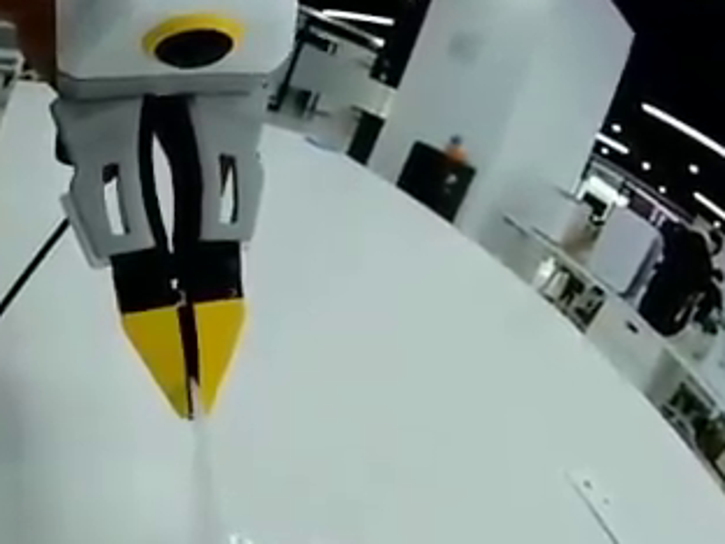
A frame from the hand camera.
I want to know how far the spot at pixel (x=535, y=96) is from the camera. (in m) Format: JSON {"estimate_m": 2.66}
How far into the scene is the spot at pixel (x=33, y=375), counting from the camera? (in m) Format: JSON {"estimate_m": 0.28}
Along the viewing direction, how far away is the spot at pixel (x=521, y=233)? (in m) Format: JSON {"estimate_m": 3.02}
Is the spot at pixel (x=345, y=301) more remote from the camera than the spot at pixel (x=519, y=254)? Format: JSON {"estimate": false}
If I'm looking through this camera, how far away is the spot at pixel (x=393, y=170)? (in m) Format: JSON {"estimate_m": 3.28}
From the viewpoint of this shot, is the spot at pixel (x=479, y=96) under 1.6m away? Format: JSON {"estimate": false}
